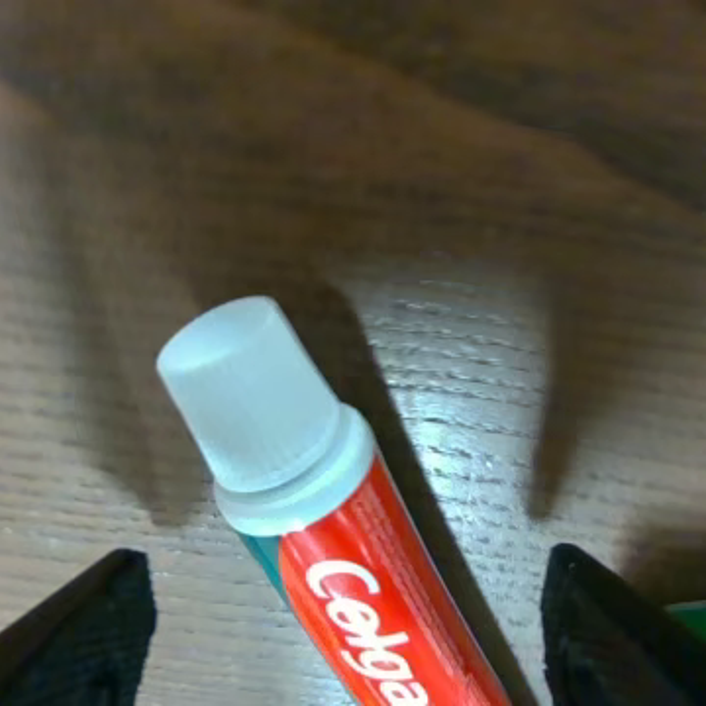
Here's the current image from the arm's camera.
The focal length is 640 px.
Trimming the picture strip by strip from its top, does the labelled bottle at <310, 503> survive longer than the white cap at <250, 389>?
=> yes
In a Cartesian frame with y pointing up over the image, would subtracting the y of the white cap at <250, 389> from the y of the labelled bottle at <310, 503> give a negative or positive number?
=> negative
